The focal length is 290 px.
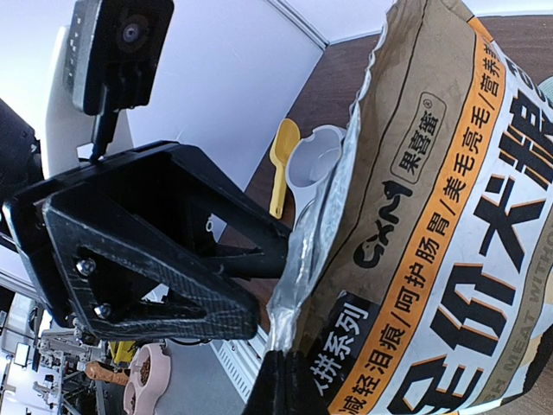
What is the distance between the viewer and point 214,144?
29.41 inches

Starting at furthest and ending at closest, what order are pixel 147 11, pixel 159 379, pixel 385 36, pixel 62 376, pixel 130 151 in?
pixel 62 376 → pixel 159 379 → pixel 130 151 → pixel 385 36 → pixel 147 11

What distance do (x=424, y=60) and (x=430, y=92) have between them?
0.017 meters

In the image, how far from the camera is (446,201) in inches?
4.80

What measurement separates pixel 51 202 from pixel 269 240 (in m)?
0.084

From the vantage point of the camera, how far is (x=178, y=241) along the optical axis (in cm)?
14.3

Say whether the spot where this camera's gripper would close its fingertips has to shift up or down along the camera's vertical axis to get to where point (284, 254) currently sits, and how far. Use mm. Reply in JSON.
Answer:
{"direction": "up", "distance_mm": 35}

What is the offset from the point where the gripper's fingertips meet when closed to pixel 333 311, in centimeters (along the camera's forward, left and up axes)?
(3.0, -2.1, 0.8)

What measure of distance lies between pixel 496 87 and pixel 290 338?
0.494 ft

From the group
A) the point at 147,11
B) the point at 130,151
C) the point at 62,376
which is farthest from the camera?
the point at 62,376

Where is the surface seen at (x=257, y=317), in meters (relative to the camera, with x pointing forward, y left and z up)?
(0.083, 0.007, -0.033)

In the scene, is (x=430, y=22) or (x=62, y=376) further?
(x=62, y=376)

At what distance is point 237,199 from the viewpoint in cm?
11.8

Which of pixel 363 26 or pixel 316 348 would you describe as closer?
pixel 316 348

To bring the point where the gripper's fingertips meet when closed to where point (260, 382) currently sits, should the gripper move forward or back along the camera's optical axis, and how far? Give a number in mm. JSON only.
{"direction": "back", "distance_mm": 21}

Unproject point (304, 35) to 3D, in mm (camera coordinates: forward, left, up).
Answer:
(797, -71, 521)

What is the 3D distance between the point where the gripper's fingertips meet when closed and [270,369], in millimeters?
17

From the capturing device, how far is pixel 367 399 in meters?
0.113

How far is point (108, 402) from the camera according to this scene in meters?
2.417

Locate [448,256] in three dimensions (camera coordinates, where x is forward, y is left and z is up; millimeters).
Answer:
(122, -79, -24)

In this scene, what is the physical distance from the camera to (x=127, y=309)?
104 mm

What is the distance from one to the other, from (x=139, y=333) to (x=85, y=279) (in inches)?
1.16

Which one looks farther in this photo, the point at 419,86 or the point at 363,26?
the point at 363,26

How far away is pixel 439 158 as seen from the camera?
120 mm

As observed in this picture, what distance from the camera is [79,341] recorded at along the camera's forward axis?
3.397 ft

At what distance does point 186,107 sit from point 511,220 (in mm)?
720

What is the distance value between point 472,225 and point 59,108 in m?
0.198
